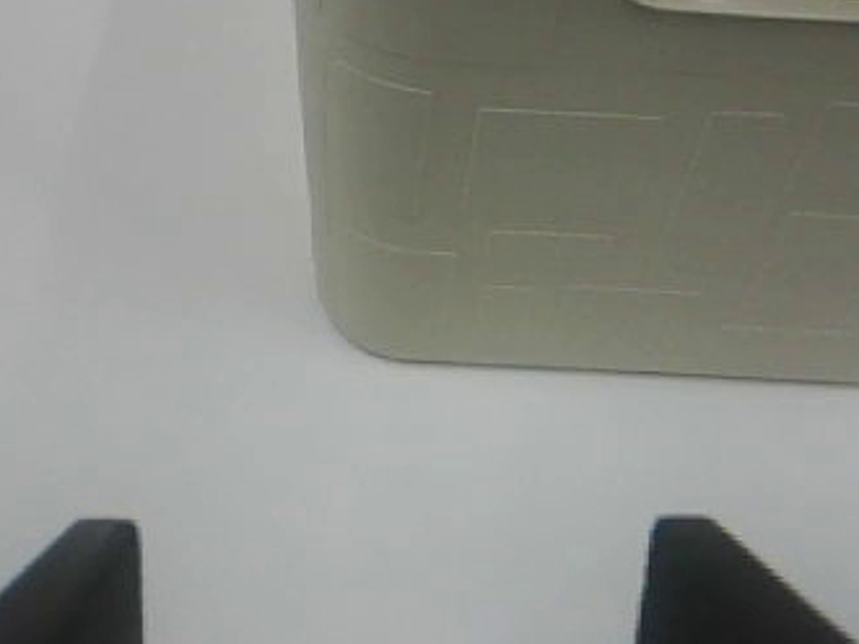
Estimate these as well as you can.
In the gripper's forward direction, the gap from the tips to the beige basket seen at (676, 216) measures 9in.
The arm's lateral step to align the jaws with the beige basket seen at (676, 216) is 3in right.
